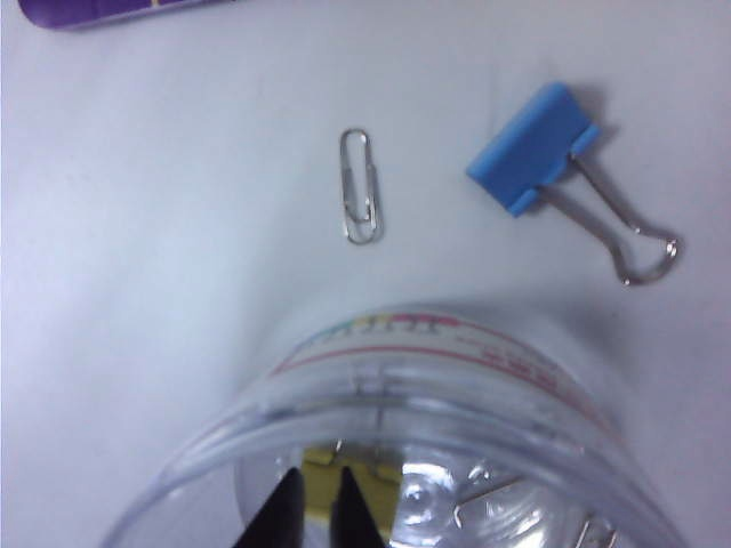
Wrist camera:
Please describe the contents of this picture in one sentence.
A paper clip and a blue binder clip lie on a white surface beside a clear round container that holds a yellow clip and some metal wire pieces, with part of a purple object at the top edge.

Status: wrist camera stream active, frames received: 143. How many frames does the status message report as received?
143 frames

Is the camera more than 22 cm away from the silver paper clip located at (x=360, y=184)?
Nope.

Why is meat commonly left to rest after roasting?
Resting allows the juices to redistribute, so that less liquid is lost when the meat is carved.

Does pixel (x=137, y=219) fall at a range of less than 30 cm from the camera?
Yep.

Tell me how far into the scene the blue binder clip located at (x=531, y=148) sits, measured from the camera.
It's about 11.2 cm away.

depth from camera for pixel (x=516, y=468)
Approximately 12.3 cm.

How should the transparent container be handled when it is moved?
It should be gripped gently and kept upright so that its contents do not spill.

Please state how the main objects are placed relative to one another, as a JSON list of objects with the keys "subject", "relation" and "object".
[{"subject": "blue binder clip", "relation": "next to", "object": "silver paper clip"}, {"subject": "yellow clip", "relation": "in", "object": "clear container"}, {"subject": "silver paper clip", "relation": "on", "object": "white surface"}]

